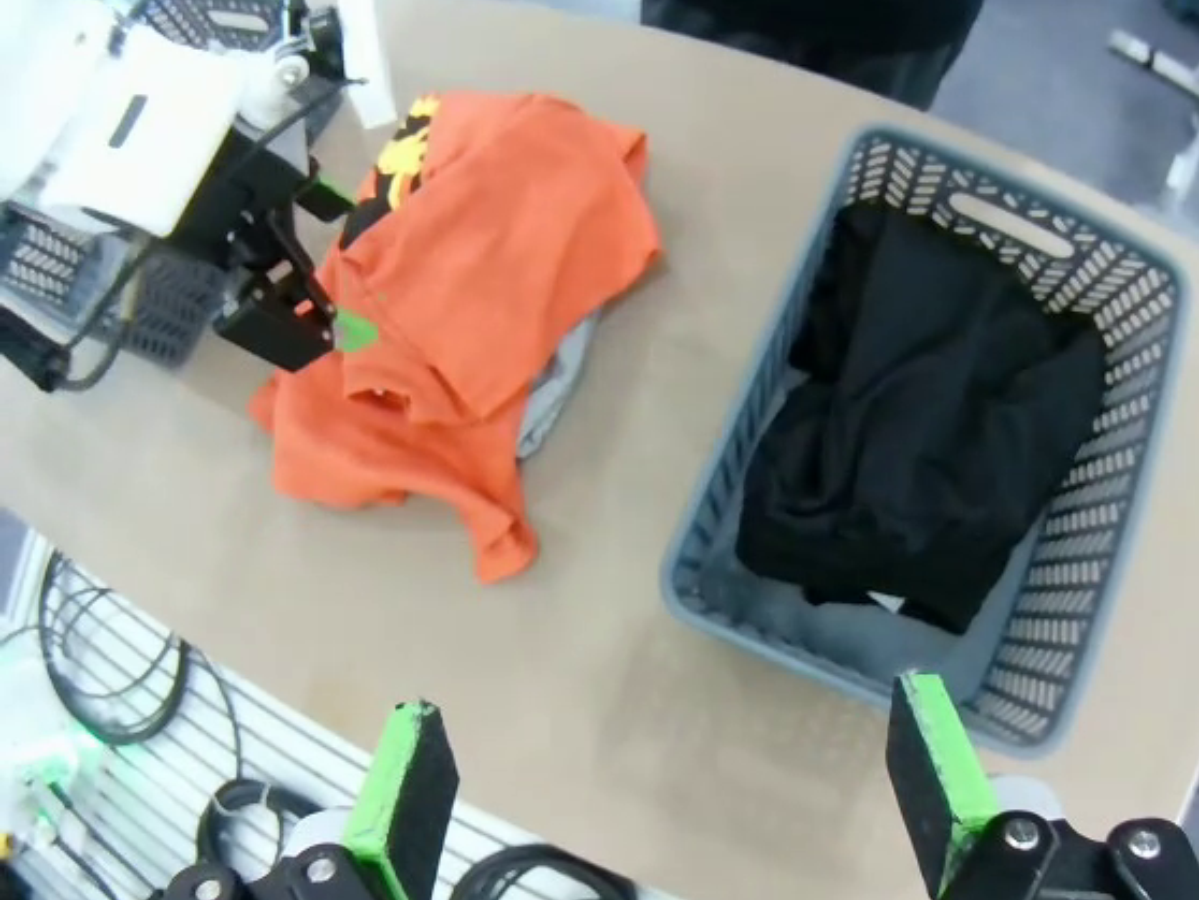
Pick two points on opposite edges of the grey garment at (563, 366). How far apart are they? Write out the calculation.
Real size ≈ 10.5 cm
Edges: (518, 458), (589, 315)
Apparent size = sqrt((589 - 518)^2 + (458 - 315)^2) = 160 px
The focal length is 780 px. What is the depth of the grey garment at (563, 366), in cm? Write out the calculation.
Distance from the camera = focal length * real size / apparent size = 780 * 10.5 / 160 = 51.2 cm
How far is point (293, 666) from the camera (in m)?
0.51
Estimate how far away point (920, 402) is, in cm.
38.5
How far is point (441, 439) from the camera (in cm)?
48.7
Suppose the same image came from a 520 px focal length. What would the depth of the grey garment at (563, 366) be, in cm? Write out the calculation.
Distance from the camera = focal length * real size / apparent size = 520 * 10.5 / 160 = 34.1 cm
